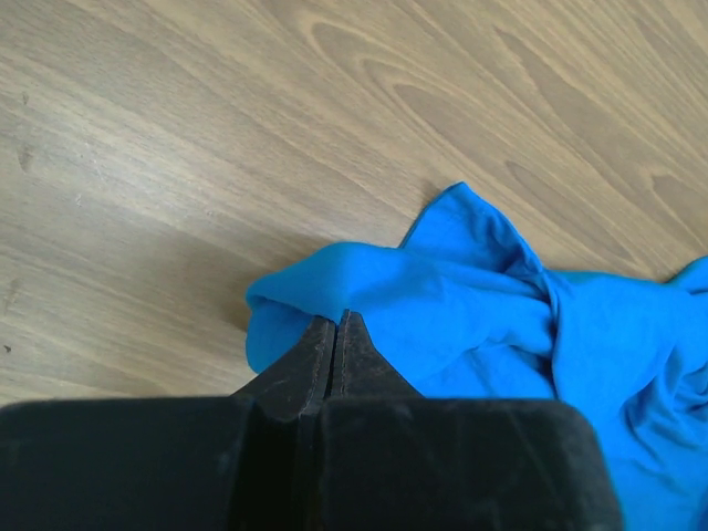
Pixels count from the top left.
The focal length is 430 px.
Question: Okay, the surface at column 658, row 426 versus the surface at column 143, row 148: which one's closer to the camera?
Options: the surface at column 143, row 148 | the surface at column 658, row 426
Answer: the surface at column 143, row 148

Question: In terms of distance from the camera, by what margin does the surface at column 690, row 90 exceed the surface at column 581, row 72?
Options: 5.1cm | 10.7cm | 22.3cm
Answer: 5.1cm

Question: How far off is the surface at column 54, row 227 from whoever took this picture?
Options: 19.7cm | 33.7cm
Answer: 19.7cm

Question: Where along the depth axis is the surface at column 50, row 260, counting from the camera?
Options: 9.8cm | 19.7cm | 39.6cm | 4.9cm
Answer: 19.7cm

